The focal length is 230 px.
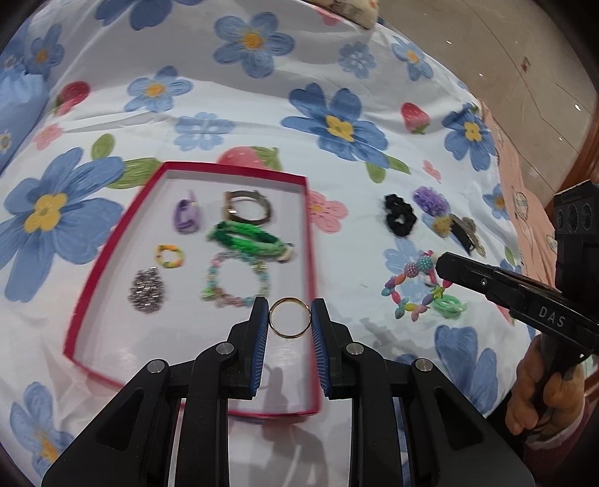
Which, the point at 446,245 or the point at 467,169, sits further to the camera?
the point at 467,169

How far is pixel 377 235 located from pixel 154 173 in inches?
12.84

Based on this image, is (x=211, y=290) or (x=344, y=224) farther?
(x=344, y=224)

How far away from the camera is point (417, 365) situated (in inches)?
2.58

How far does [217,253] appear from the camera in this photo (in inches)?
9.35

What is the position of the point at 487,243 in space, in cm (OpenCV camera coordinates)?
(52.6, -0.8, 44.5)

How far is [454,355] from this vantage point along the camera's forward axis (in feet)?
0.63

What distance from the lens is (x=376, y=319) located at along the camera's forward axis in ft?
0.74

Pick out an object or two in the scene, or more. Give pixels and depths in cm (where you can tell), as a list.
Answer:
- thin gold ring [290, 317]
- pastel bead bracelet [236, 281]
- red-rimmed tray [112, 244]: 19.3 cm
- green band [247, 240]

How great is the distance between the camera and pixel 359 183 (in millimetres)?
381

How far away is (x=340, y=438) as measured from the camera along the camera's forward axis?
0.440ft

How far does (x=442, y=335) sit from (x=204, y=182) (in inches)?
14.76

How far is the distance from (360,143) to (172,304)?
1.669 feet

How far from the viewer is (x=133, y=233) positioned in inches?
8.84

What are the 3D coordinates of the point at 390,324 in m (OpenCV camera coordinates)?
(0.110, 0.085, 0.225)

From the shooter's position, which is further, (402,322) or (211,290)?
(402,322)

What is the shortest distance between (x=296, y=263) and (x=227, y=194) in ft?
0.39

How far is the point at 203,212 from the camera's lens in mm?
272
